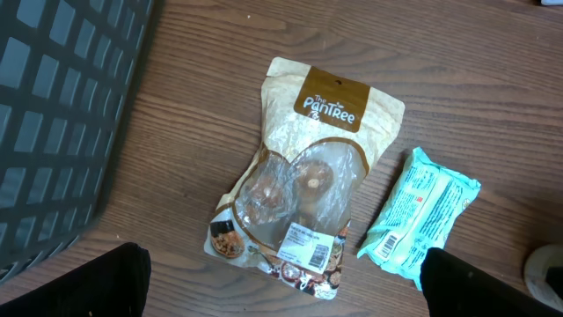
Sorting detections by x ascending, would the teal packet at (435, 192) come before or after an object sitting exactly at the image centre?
After.
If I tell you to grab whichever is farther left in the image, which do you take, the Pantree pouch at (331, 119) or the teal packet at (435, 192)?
The Pantree pouch.
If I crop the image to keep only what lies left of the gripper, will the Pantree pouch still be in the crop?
No.
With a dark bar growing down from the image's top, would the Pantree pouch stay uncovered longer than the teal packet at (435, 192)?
No.
